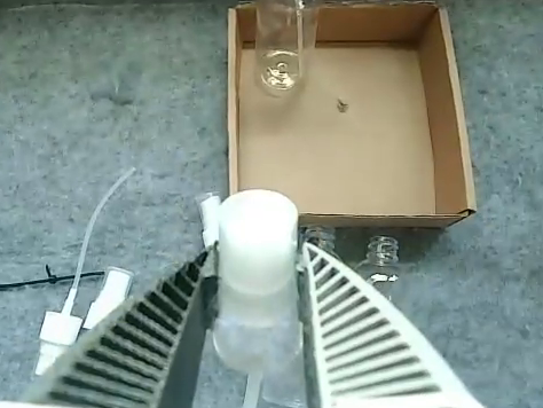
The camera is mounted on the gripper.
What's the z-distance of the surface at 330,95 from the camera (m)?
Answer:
I'd say 0.393 meters.
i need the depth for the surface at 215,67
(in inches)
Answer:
Estimated at 15.6 inches.
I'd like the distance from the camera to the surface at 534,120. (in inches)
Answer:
The depth is 15.6 inches.
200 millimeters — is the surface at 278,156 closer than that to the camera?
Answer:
nope
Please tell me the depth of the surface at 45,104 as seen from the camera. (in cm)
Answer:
Looks like 38.1 centimeters.
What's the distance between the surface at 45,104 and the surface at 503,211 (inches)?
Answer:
My estimate is 13.5 inches.
